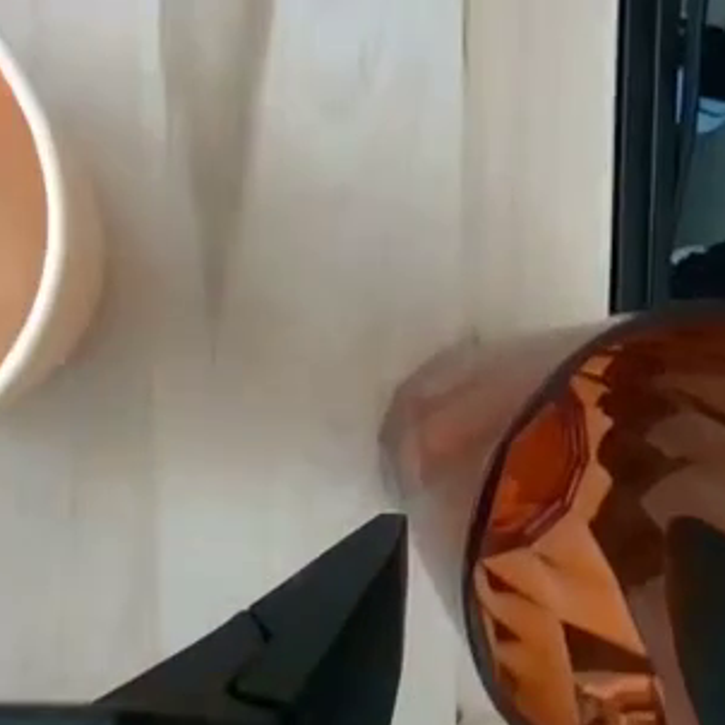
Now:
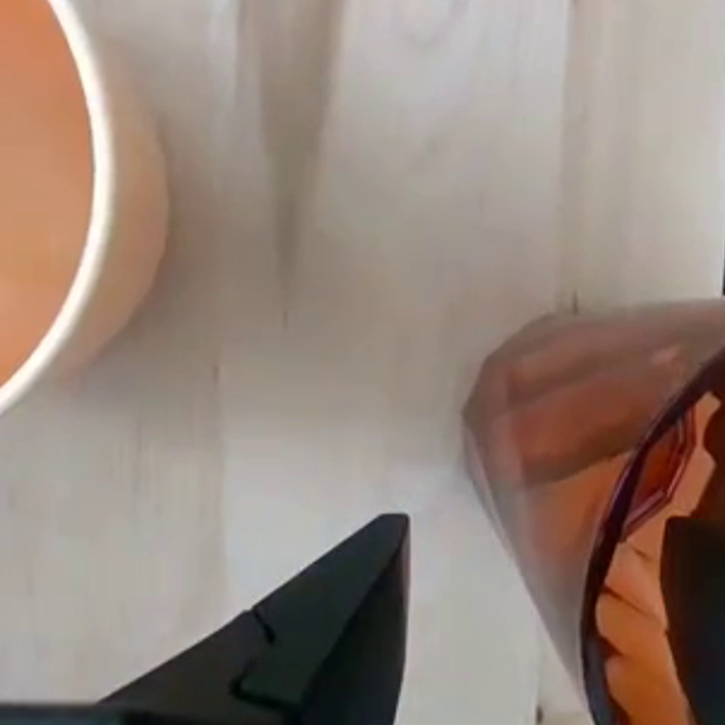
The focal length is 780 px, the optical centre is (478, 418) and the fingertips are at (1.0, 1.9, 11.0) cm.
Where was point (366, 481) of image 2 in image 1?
[290, 502]
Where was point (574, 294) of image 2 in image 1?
[474, 325]
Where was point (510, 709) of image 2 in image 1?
[430, 712]
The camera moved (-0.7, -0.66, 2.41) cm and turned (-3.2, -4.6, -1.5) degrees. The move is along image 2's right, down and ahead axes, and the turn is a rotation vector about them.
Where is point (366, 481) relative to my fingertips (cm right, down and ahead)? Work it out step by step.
Same point in image 1: (290, 502)
Lens distortion: small
Corrected for the turn = (290, 502) rotated by (3.2, 4.6, 1.5) degrees = (354, 453)
Disparity in y = 453 - 481 = -28 px
Pixels from centre = 453 - 418 = 35 px
Depth = (focal length · move down - pixels from centre · move ahead) / disparity = (780 · (-0.66) - 35 · 2.41) / (-28) = (-514.8 - 84.35) / (-28) = -599.15 / (-28) = 21.4 cm
Right of the camera = (x - centre x) · depth / focal length = (366 - 478) · 21.4 / 780 = -3.1 cm
Down from the camera = (y - centre y) · depth / focal length = (481 - 418) · 21.4 / 780 = 1.7 cm
Offset = (right, down, depth) - fingertips = (-3.1, 1.7, 21.4) - (1.0, 1.9, 11.0) = (-4.1, -0.2, 10.4) cm
Would closing now pinch that exact spot? no
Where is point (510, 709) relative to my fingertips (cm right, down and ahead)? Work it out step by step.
Same point in image 1: (430, 712)
Lens distortion: small
Corrected for the turn = (430, 712) rotated by (3.2, 4.6, 1.5) degrees = (486, 662)
Disparity in y = 662 - 709 = -47 px
Pixels from centre = 662 - 418 = 244 px
Depth = (focal length · move down - pixels from centre · move ahead) / disparity = (780 · (-0.66) - 244 · 2.41) / (-47) = (-514.8 - 588.04) / (-47) = -1102.84 / (-47) = 23.5 cm
Right of the camera = (x - centre x) · depth / focal length = (510 - 478) · 23.5 / 780 = 1.0 cm
Down from the camera = (y - centre y) · depth / focal length = (709 - 418) · 23.5 / 780 = 8.8 cm
Offset = (right, down, depth) - fingertips = (1.0, 8.8, 23.5) - (1.0, 1.9, 11.0) = (0.0, 6.9, 12.5) cm
Would closing now pinch that exact spot? no
